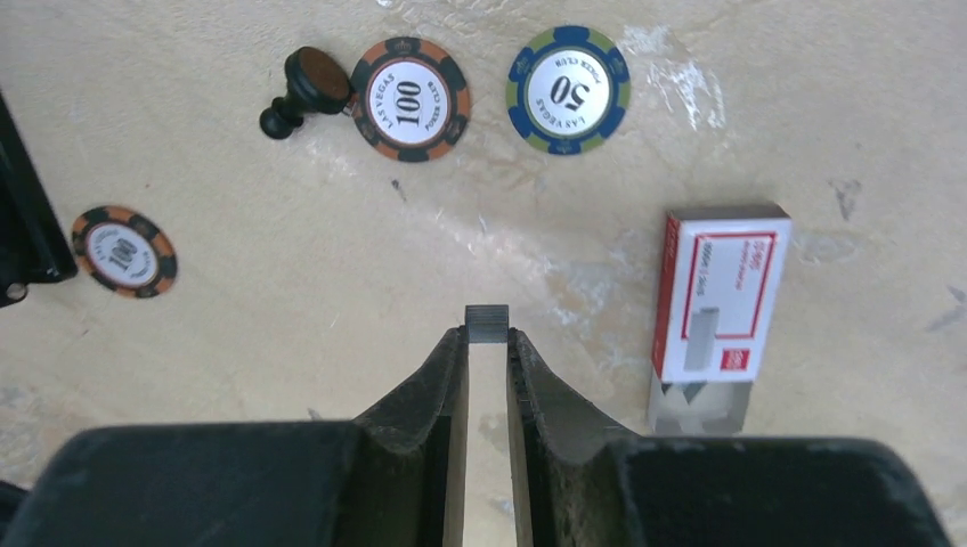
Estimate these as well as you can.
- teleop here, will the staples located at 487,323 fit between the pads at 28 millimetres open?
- Yep
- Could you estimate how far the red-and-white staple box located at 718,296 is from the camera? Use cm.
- 17.6 centimetres
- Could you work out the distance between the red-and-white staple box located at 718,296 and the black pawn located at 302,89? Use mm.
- 153 millimetres
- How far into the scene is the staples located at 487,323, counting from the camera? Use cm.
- 14.8 centimetres
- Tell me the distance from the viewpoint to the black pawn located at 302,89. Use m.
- 0.145 metres
